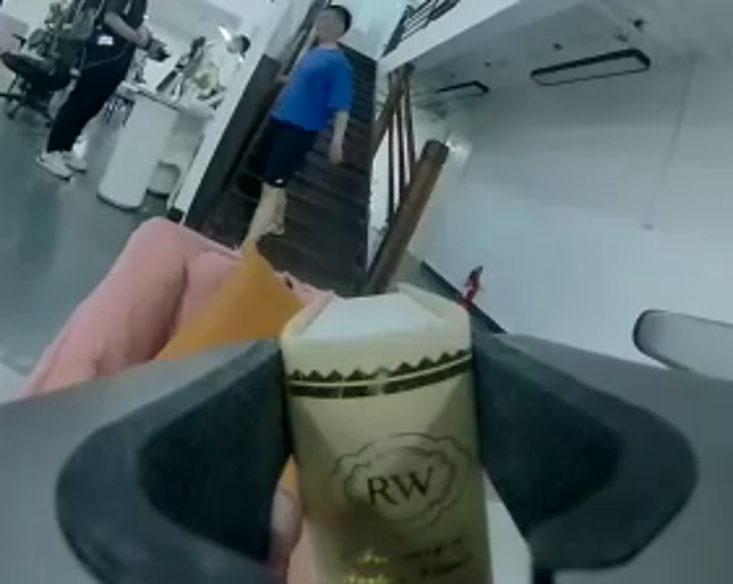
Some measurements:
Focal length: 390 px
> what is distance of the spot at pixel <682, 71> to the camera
roughly 2.06 m
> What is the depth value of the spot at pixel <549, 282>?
roughly 3.09 m
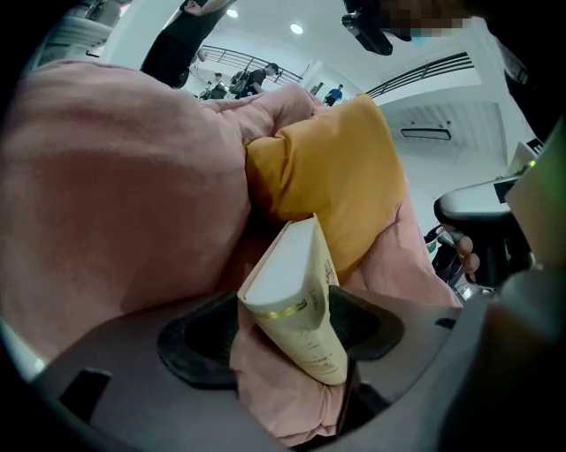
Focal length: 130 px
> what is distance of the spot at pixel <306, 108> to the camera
roughly 0.35 m
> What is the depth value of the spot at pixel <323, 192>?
roughly 0.19 m
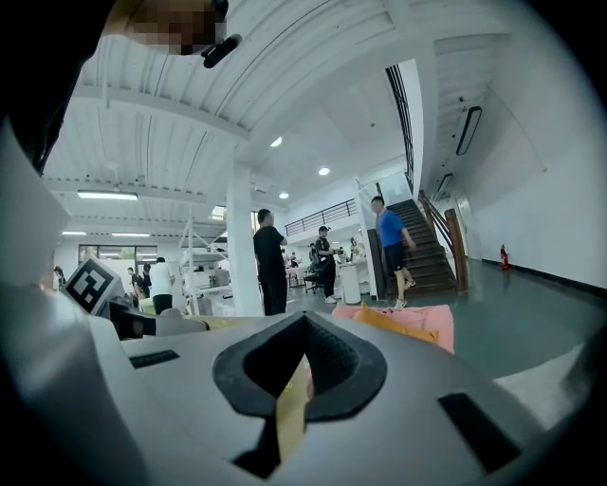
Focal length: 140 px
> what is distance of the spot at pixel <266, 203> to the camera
roughly 7.11 m
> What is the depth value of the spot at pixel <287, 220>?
roughly 8.60 m
